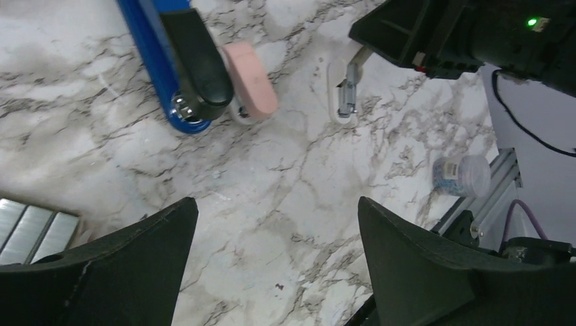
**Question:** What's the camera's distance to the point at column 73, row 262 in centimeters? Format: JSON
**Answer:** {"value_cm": 6.8}

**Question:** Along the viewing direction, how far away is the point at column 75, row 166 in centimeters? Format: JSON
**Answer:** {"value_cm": 18.8}

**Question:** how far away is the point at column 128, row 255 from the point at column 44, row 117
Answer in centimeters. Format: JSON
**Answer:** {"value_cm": 15.2}

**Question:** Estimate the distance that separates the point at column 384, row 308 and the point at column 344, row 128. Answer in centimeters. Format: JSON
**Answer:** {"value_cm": 23.9}

